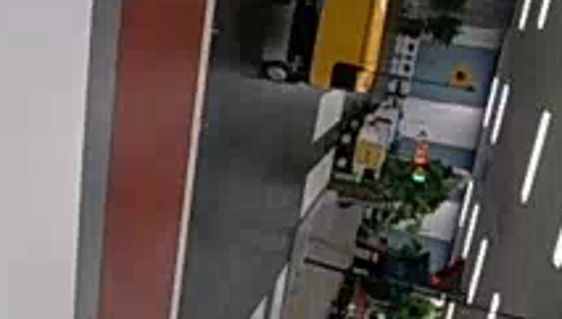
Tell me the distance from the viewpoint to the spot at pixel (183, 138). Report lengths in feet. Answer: Its depth is about 9.9 ft.
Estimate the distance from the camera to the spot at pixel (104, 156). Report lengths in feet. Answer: Its depth is about 7.4 ft.
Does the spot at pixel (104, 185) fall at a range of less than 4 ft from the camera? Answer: No.
